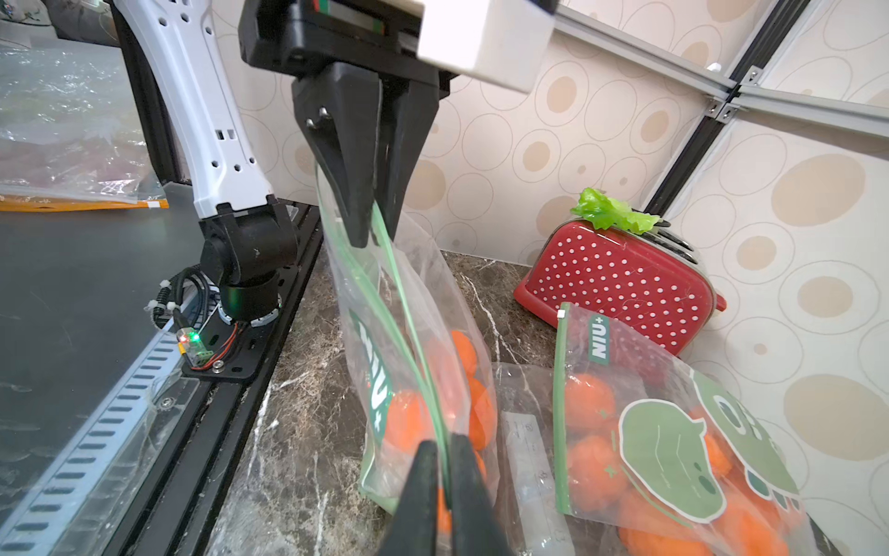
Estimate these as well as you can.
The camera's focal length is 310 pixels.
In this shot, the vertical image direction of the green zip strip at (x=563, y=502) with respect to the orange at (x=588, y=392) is down.
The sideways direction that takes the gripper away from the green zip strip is left.
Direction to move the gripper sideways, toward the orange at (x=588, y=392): right.
